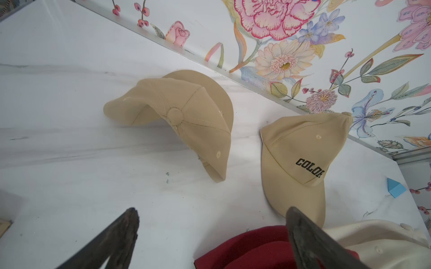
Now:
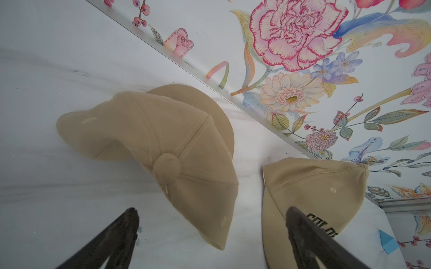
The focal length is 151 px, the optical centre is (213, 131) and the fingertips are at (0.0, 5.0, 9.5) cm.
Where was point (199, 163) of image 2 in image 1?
[196, 115]
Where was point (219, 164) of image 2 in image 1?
[210, 115]
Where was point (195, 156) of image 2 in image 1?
[192, 110]
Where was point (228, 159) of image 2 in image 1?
[217, 114]
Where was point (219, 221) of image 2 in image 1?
[215, 153]
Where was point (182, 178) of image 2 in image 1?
[185, 123]
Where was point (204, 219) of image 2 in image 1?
[204, 150]
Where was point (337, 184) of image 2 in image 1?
[323, 131]
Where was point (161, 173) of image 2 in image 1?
[172, 119]
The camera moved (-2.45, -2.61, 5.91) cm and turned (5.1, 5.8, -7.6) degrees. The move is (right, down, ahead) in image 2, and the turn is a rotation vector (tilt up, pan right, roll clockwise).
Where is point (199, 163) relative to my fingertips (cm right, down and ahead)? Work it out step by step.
In image 1: (196, 115)
Lens distortion: small, but non-square pixels can throw off triangulation
Estimated depth: about 10.3 cm
Right of the camera = (x - centre x) * depth / focal length = (199 - 213) * 10.3 / 151 = -1.0 cm
Down from the camera = (y - centre y) * depth / focal length = (163 - 131) * 10.3 / 151 = 2.2 cm
From the fingertips = (right, down, depth) - fingertips = (-1.0, 2.2, 10.3) - (0.0, 5.0, 9.5) = (-1.0, -2.8, 0.8) cm
Between the fingers? no
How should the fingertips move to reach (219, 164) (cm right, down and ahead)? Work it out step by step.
In image 1: (210, 115)
Lens distortion: small, but non-square pixels can throw off triangulation
Estimated depth: about 11.8 cm
Right of the camera: about 0.4 cm
Down from the camera: about 2.4 cm
From the fingertips = (right, down, depth) - fingertips = (0.4, 2.4, 11.8) - (0.0, 5.0, 9.5) = (0.4, -2.6, 2.3) cm
Between the fingers? no
